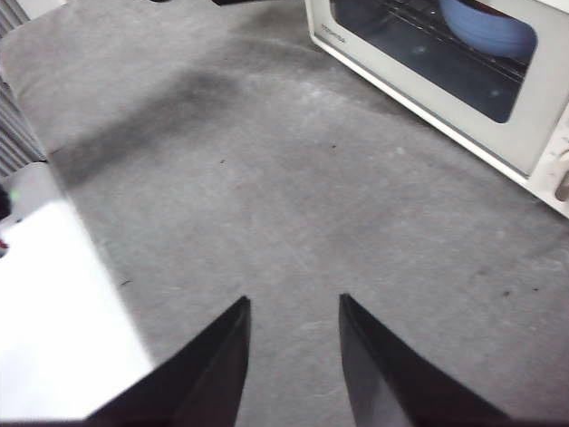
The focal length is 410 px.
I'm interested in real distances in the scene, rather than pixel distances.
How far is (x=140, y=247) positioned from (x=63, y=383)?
0.132 m

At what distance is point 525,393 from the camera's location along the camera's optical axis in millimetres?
287

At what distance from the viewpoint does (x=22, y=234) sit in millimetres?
440

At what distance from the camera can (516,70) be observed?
0.939 ft

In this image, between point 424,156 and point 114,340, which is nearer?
point 114,340

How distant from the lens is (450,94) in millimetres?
359

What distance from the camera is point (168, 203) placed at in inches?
17.02

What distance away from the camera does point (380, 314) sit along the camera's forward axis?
0.334 m

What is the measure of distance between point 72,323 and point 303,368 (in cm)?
21.5

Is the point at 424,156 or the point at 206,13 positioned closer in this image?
the point at 424,156

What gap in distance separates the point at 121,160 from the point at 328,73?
265 millimetres

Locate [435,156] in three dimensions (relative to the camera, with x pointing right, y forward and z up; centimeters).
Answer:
(15.0, 40.5, 5.7)

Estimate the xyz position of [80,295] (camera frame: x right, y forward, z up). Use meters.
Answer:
(-0.191, 0.389, -0.077)

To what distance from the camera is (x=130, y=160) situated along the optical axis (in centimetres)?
47.5

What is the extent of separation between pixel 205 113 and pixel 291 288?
0.253m

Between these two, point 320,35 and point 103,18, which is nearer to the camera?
point 320,35

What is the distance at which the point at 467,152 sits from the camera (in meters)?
0.400

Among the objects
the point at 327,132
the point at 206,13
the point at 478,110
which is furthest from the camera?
the point at 206,13

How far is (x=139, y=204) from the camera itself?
0.438 meters

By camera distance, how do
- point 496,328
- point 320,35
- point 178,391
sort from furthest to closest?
point 320,35
point 496,328
point 178,391

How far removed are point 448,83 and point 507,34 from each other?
0.080 metres

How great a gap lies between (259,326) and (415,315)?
128 mm

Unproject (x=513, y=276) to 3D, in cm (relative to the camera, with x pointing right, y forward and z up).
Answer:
(18.6, 33.1, -5.1)
